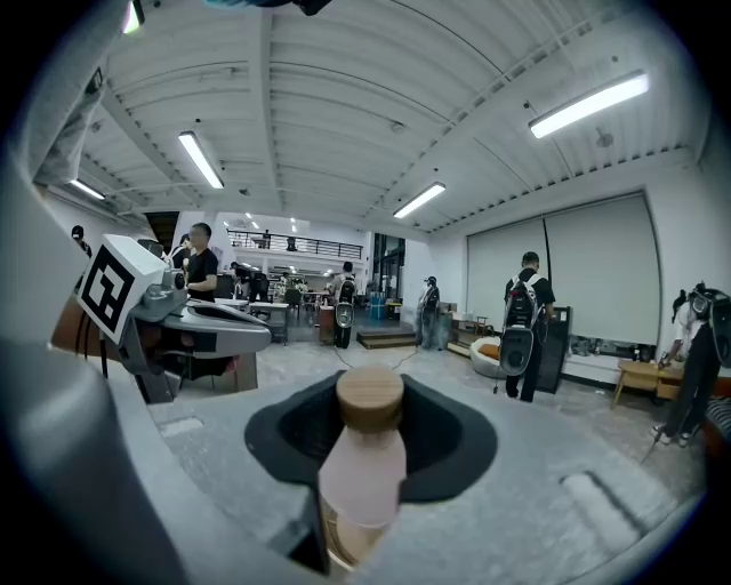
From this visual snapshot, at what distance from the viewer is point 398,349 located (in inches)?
139.68

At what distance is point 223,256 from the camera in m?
4.785

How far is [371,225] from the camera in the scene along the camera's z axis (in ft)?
13.802

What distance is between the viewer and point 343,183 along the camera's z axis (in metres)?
2.726

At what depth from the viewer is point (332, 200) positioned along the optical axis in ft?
10.825

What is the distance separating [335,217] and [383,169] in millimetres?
1860

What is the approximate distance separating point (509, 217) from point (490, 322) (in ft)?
7.001

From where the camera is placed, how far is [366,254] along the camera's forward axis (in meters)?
6.435

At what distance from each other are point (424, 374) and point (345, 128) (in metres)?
3.412

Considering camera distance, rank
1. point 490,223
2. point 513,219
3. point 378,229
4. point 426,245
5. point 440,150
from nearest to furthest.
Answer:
point 440,150
point 513,219
point 490,223
point 378,229
point 426,245

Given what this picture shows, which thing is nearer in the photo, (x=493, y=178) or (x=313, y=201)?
(x=493, y=178)

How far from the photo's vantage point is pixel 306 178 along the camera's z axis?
100.98 inches

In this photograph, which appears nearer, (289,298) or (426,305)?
(426,305)

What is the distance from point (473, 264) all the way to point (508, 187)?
1.849 m

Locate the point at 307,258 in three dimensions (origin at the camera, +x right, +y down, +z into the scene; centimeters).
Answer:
(-223.3, -104.0, 599.4)

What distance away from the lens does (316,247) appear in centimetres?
595.7

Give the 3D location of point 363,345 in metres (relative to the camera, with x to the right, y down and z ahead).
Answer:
(-0.121, 1.274, 3.643)

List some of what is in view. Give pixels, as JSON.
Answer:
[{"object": "small container", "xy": [362, 457]}]
